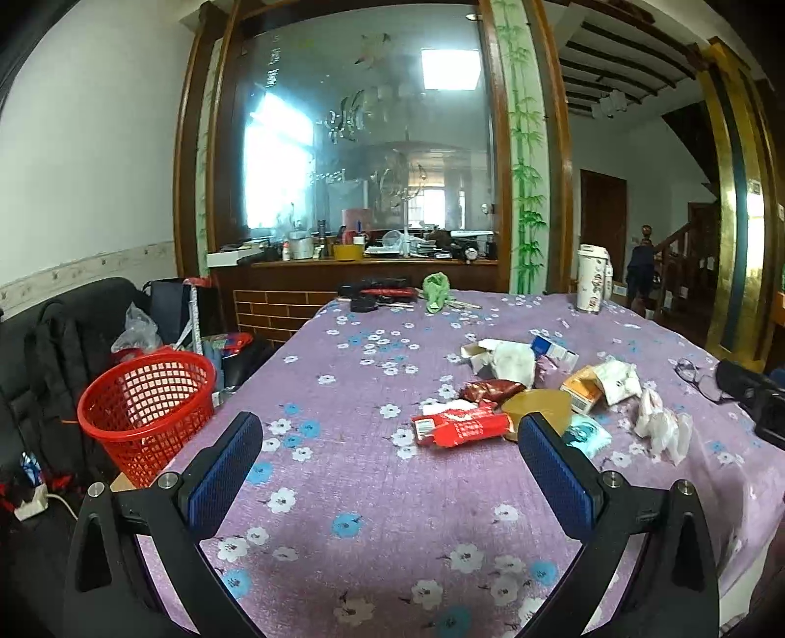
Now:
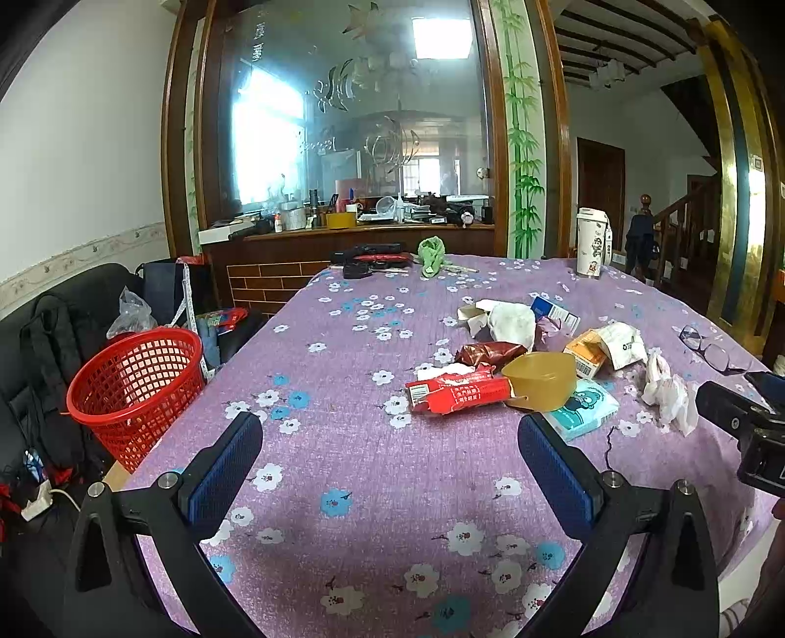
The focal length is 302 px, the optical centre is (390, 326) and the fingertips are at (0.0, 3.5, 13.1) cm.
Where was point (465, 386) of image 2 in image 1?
[468, 422]
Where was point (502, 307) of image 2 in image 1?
[504, 346]
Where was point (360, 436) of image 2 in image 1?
[368, 464]
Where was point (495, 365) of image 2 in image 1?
[496, 402]
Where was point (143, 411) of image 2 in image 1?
[156, 431]
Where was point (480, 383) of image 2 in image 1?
[482, 418]
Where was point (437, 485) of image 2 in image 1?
[440, 510]
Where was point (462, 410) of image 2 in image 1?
[464, 443]
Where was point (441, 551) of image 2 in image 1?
[444, 569]
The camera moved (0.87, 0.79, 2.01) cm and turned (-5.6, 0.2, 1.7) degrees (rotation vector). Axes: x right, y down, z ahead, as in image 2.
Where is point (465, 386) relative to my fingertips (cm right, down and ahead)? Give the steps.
Match in image 1: (468, 422)
Lens distortion: small
Corrected for the turn = (468, 422) rotated by (5.6, -0.2, -1.7) degrees = (467, 388)
Shift in x = 467 - 465 = 2 px, too small to triangulate
Depth: about 22.5 cm
Right of the camera: about 5.8 cm
Down from the camera: about 4.7 cm
From the fingertips = (right, down, depth) - fingertips = (5.8, 4.7, 22.5) - (0.0, 3.5, 13.1) = (5.8, 1.2, 9.4) cm
Between the fingers? no
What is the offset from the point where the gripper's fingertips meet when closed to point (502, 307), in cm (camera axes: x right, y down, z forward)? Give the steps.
Match in image 1: (504, 346)
Lens distortion: small
Corrected for the turn = (504, 346) rotated by (5.6, -0.2, -1.7) degrees = (503, 313)
Shift in y = 313 - 307 = 6 px, too small to triangulate
Depth: about 32.8 cm
Right of the camera: about 12.8 cm
Down from the camera: about -2.2 cm
From the fingertips = (right, down, depth) - fingertips = (12.8, -2.2, 32.8) - (0.0, 3.5, 13.1) = (12.8, -5.7, 19.7) cm
Between the fingers? no
